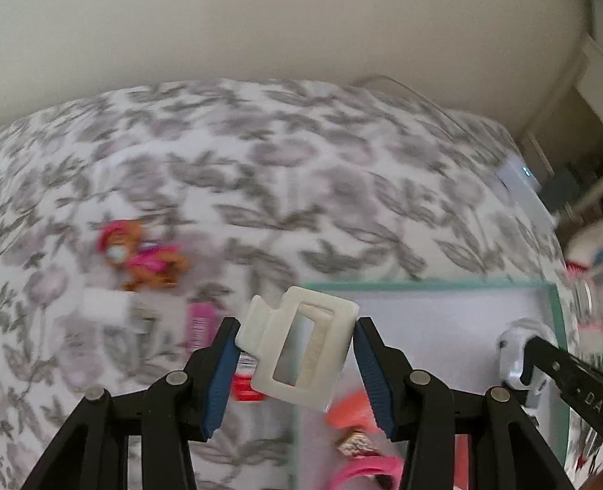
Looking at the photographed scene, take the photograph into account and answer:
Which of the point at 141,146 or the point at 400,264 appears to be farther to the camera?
the point at 141,146

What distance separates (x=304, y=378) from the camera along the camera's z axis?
108 millimetres

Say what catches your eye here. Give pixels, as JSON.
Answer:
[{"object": "pink ring", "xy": [363, 489]}]

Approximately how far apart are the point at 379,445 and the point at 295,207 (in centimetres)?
21.8

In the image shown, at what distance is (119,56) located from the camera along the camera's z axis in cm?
30.7

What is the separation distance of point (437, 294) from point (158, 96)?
1.395 feet

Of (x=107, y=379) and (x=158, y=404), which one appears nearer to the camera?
(x=158, y=404)

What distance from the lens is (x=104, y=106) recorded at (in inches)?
12.50

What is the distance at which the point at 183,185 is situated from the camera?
26.1 centimetres

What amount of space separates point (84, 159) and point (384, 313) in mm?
384

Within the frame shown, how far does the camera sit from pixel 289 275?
231 mm

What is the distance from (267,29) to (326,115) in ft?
0.54

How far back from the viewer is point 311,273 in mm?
234

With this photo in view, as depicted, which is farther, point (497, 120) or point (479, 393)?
point (497, 120)

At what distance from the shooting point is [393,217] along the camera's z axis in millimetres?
269

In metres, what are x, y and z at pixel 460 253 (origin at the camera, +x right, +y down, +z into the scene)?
(0.164, 0.008, 0.261)

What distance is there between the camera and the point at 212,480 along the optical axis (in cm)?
15.0

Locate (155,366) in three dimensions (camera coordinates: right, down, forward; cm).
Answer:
(-11.4, 9.4, 18.6)
